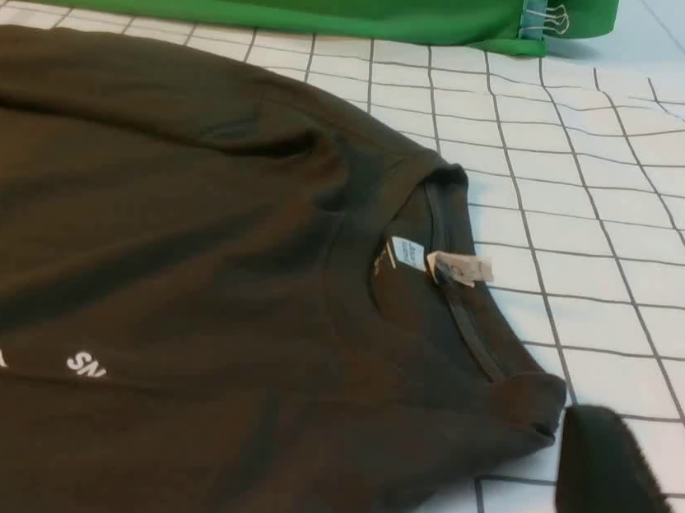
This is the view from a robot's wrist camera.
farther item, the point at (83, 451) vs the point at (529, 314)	the point at (529, 314)
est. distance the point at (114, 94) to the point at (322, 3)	21.1 cm
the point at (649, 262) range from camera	41.8 cm
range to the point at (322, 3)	61.7 cm
